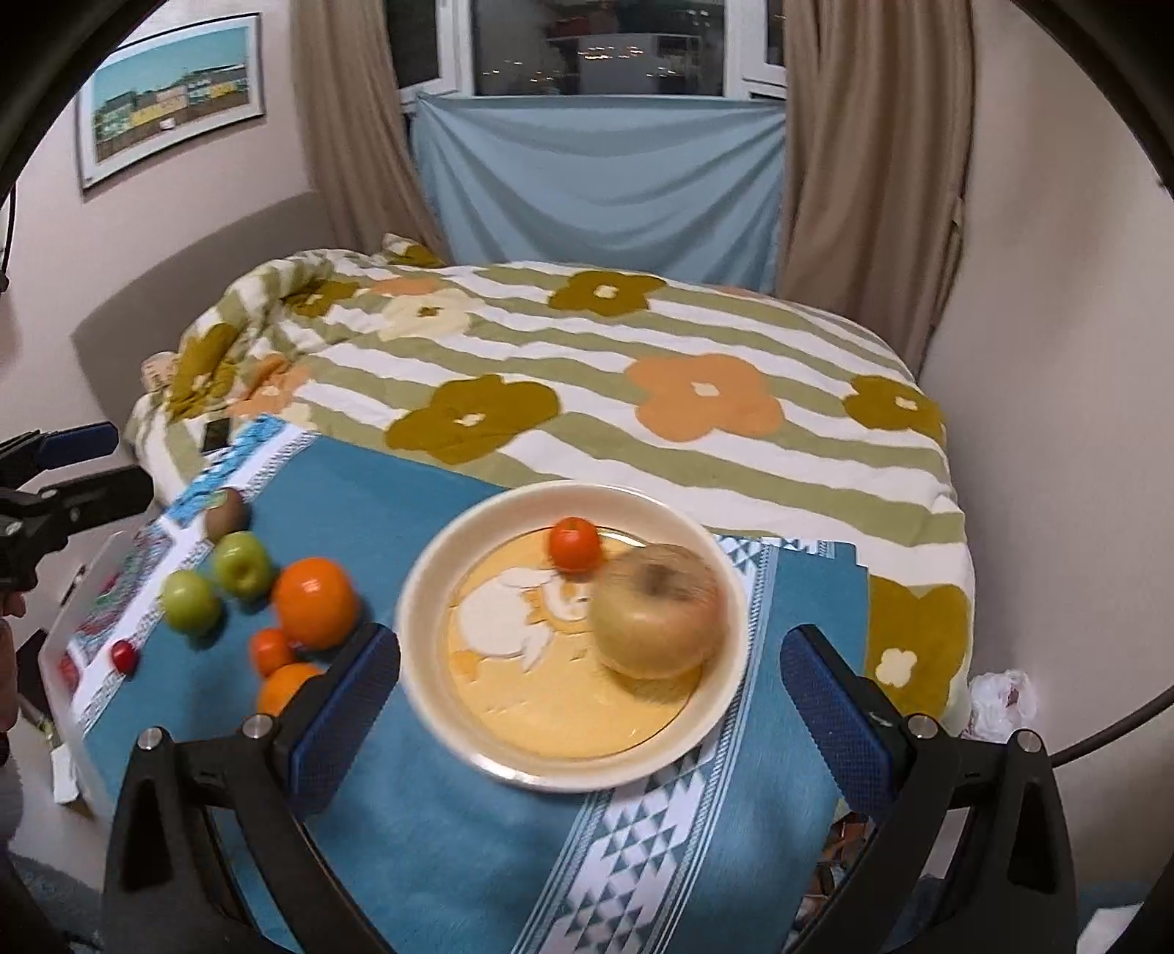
Input: Which object is physically narrower, the yellow apple or the small tangerine?
Output: the small tangerine
Input: To place the cream plate located at (441,705) at the small tangerine, would a person move it down or up in the picture?
Output: up
Input: In the frame, is the small tangerine to the right or to the left of the kiwi?
Output: right
Input: Against the cream plate located at (441,705), is the kiwi down or up in the picture?
Output: up
Input: Suppose the kiwi doesn't move. Would the yellow apple have to travel farther from the camera or closer to the camera to reach it?
Output: farther
Input: Toward which side of the frame must the cream plate located at (441,705) be moved to get to the kiwi? Say left or right.
Output: left
